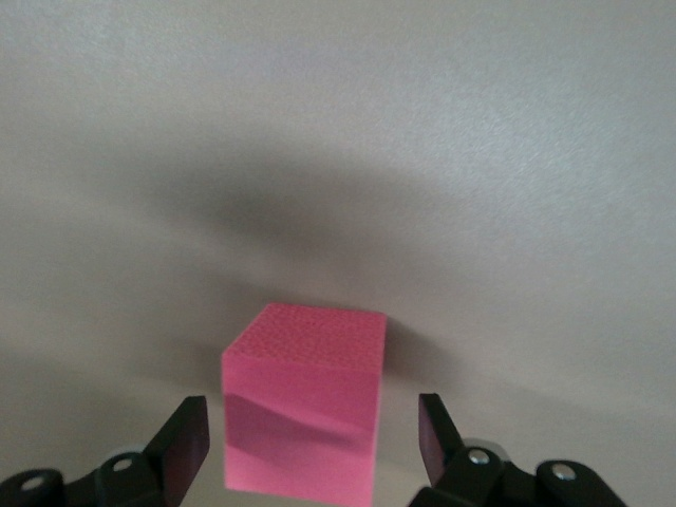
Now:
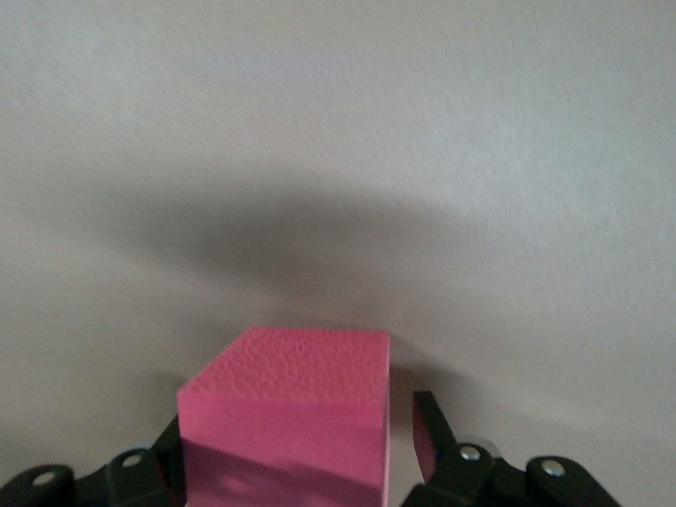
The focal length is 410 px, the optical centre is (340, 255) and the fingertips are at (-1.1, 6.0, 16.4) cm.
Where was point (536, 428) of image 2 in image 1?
[527, 403]
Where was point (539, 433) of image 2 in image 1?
[530, 408]
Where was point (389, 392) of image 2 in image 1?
[384, 362]
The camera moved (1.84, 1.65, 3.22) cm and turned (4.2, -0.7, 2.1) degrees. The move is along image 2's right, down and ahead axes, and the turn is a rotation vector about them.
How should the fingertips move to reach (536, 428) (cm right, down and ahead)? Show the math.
Same point in image 1: (527, 403)
Lens distortion: small
Without the rotation = (527, 403) rotated by (-4.2, 0.7, -2.1) degrees = (545, 432)
Shift in x = 545 - 536 = 9 px, too small to triangulate
Estimated depth ≈ 15.9 cm
Right of the camera = (x - centre x) · depth / focal length = (536 - 340) · 15.9 / 410 = 7.6 cm
Down from the camera = (y - centre y) · depth / focal length = (428 - 255) · 15.9 / 410 = 6.7 cm
From the fingertips = (right, down, depth) - fingertips = (7.6, 6.7, 15.9) - (-1.1, 6.0, 16.4) = (8.7, 0.7, -0.5) cm
Between the fingers? no
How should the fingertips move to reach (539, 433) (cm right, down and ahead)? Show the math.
Same point in image 1: (530, 408)
Lens distortion: small
Without the rotation = (530, 408) rotated by (-4.2, 0.7, -2.1) degrees = (548, 437)
Shift in x = 548 - 539 = 9 px, too small to triangulate
Estimated depth ≈ 15.9 cm
Right of the camera = (x - centre x) · depth / focal length = (539 - 340) · 15.9 / 410 = 7.7 cm
Down from the camera = (y - centre y) · depth / focal length = (433 - 255) · 15.9 / 410 = 6.9 cm
From the fingertips = (right, down, depth) - fingertips = (7.7, 6.9, 15.9) - (-1.1, 6.0, 16.4) = (8.8, 0.9, -0.5) cm
Between the fingers? no
